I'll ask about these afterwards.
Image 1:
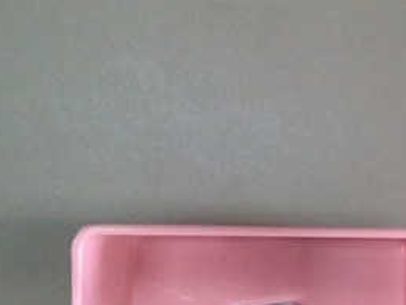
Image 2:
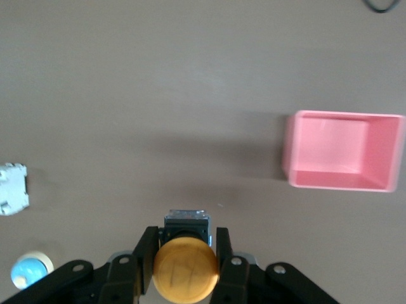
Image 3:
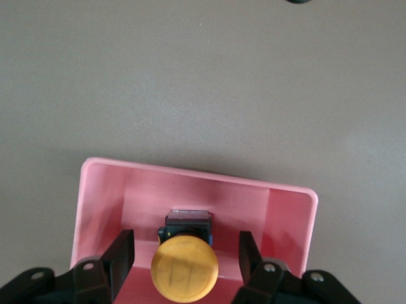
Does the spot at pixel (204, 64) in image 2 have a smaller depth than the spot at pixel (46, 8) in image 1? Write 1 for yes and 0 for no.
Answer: 0
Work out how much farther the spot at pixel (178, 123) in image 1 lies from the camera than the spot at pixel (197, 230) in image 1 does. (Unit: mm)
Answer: 70
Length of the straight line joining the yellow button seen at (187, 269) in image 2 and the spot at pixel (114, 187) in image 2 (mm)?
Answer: 332
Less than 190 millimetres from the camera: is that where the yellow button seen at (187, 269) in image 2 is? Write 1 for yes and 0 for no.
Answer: 1
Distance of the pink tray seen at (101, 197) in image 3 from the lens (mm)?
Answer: 168
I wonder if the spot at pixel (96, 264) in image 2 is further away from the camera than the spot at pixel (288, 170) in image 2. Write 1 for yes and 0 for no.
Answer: 1
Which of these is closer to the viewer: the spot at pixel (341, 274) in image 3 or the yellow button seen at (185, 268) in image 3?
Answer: yellow button seen at (185, 268) in image 3
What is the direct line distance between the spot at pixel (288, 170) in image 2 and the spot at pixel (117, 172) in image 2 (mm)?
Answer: 289
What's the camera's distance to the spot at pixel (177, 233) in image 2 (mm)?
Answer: 169
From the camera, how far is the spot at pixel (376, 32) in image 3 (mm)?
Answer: 218
